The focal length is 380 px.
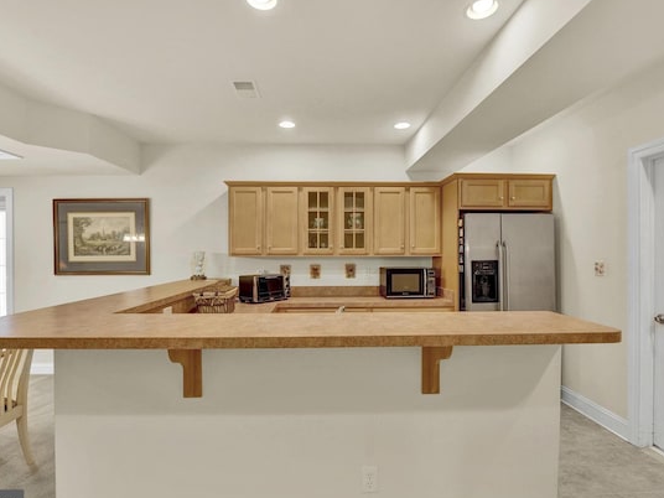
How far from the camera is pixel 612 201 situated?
300 cm

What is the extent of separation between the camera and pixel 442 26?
2112 millimetres

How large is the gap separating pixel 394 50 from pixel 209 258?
307 cm

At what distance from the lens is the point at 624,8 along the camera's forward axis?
148 cm

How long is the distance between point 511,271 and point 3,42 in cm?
413

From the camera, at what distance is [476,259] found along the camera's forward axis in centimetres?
359

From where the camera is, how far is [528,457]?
166cm

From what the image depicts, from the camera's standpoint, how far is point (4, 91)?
2.89m

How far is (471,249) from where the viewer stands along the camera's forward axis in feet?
11.8

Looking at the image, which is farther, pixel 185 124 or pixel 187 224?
pixel 187 224

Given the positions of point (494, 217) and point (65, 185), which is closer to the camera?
point (494, 217)

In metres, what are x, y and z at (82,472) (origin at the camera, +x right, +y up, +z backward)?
(-1.07, -0.96, -1.62)

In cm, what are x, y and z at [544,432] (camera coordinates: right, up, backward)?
(95, -82, -166)

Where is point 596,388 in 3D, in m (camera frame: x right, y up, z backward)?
(2.23, -1.18, -3.16)

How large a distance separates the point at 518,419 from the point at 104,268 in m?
4.42

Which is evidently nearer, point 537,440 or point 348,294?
point 537,440

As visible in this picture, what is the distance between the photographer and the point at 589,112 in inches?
129

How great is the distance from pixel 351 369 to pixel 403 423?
12.9 inches

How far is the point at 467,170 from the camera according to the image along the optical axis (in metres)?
4.58

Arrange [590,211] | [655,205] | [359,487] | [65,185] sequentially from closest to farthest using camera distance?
1. [359,487]
2. [655,205]
3. [590,211]
4. [65,185]

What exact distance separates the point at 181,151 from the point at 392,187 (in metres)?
2.49

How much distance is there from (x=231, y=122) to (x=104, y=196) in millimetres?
1903

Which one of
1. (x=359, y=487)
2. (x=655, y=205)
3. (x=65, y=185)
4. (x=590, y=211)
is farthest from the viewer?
(x=65, y=185)
